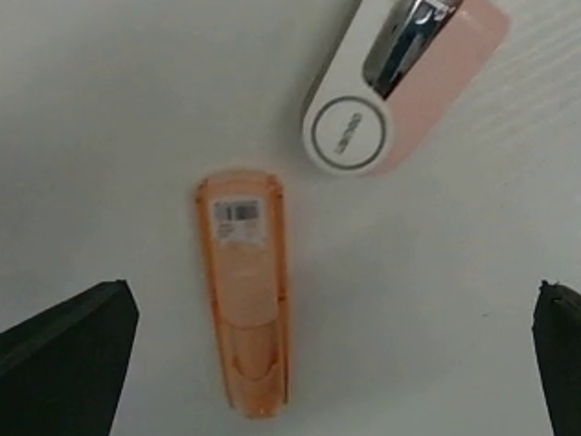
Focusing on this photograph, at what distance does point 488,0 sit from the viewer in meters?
0.20

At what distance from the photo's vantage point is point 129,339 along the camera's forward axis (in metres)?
0.15

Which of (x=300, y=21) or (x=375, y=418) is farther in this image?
(x=375, y=418)

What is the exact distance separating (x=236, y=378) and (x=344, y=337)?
0.04 meters

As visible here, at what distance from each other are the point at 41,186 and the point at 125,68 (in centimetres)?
4.6

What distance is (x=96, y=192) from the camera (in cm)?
23.4

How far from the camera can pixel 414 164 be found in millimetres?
229

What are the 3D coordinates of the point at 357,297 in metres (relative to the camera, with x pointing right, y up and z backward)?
(0.023, -0.027, -0.242)

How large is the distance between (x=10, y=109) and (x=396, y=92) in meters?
0.12

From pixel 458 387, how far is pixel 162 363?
0.10 meters

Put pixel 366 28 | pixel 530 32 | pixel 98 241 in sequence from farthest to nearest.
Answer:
1. pixel 98 241
2. pixel 530 32
3. pixel 366 28

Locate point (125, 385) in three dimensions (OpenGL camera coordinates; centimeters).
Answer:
(-5.6, -5.7, -25.3)

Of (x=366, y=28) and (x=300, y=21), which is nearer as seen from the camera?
(x=366, y=28)

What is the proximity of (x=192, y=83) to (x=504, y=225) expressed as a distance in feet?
0.36

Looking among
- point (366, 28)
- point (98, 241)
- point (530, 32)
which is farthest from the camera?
point (98, 241)

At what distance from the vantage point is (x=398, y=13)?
205 mm

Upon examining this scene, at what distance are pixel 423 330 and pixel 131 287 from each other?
0.10 metres

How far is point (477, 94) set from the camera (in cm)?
22.2

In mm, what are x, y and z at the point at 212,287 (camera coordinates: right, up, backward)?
(-24, -22, -233)

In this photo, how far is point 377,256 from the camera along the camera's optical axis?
23.8 cm

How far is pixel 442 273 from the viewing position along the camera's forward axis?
0.783ft

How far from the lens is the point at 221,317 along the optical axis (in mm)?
234

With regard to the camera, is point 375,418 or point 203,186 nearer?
point 203,186
